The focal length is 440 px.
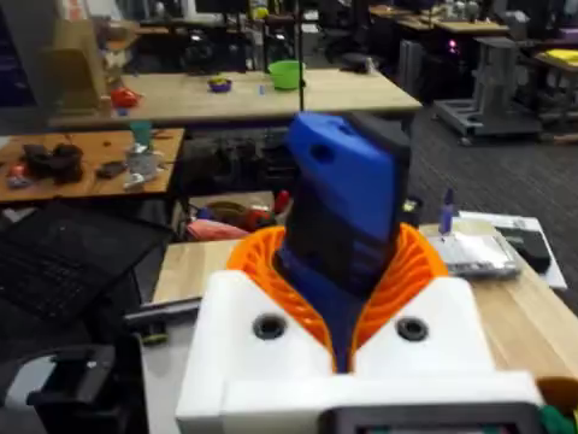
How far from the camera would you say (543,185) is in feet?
10.13

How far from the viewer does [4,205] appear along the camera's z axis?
146.8 centimetres

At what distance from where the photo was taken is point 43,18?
217.4 centimetres

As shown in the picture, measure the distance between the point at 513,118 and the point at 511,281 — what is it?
12.050 feet

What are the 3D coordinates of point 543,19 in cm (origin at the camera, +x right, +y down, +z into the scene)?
(236.3, -183.3, 386.9)

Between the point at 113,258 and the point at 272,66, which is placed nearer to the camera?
the point at 113,258

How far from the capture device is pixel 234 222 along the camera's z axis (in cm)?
125.5

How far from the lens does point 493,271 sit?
840 millimetres

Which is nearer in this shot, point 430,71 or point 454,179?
point 454,179

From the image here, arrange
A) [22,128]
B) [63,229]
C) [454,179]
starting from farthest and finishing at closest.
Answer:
[454,179], [22,128], [63,229]

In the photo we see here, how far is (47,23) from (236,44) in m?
3.26

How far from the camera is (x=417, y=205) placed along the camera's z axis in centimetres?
92.8

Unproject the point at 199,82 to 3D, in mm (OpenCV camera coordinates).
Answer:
(-553, -838, 2789)

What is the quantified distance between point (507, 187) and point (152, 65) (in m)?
3.80

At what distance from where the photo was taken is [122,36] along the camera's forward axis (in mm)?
4319

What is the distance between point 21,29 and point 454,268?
2.09 meters

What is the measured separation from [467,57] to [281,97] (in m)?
3.38

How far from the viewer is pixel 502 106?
12.912 ft

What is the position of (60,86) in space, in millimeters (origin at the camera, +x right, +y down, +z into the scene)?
(-1109, -641, 2248)

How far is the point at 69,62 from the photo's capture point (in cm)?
219.2

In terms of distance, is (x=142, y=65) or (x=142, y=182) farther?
(x=142, y=65)

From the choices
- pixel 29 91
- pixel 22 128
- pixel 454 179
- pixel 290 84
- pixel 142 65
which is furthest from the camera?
pixel 142 65

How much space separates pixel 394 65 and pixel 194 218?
546.3cm
